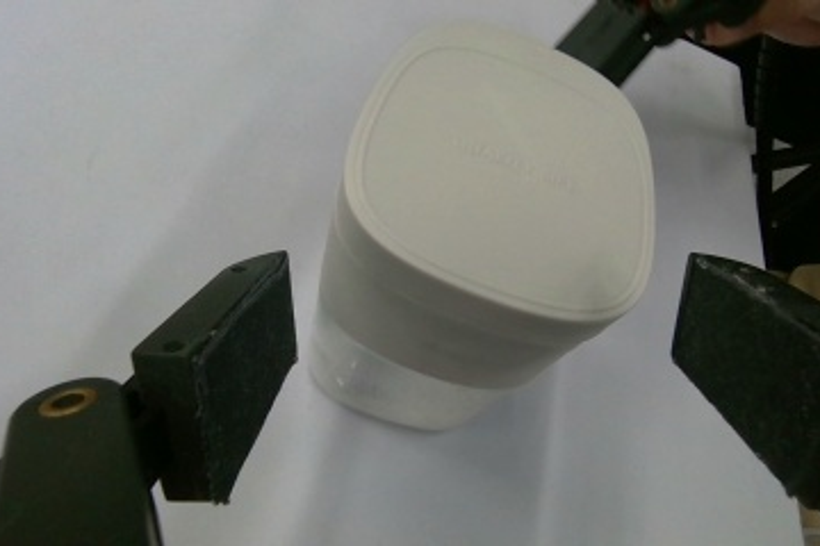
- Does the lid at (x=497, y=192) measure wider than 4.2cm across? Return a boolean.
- true
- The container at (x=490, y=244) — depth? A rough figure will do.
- 10cm
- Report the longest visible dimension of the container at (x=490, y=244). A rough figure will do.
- 13cm
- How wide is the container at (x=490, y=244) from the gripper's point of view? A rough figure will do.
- 7cm
